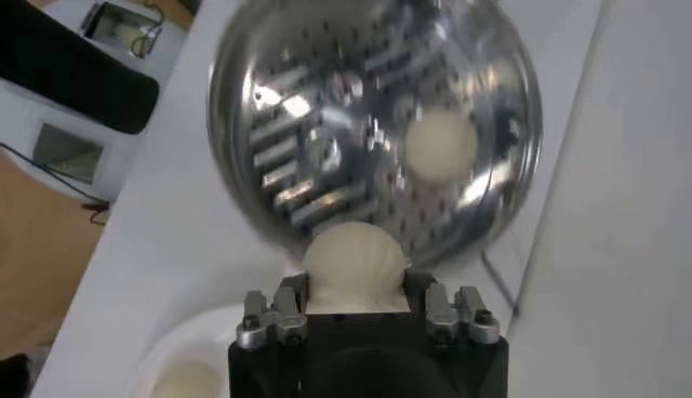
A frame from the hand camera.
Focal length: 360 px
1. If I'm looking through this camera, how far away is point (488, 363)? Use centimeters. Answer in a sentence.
The estimated depth of point (488, 363) from the camera is 13.4cm.
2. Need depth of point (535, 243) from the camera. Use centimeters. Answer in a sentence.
Point (535, 243) lies at roughly 53.7cm from the camera.
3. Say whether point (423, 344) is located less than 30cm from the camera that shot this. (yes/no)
yes
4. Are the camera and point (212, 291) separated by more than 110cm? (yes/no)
no
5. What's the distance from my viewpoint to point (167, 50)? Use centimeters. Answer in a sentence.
Point (167, 50) appears at a camera distance of 104.6cm.
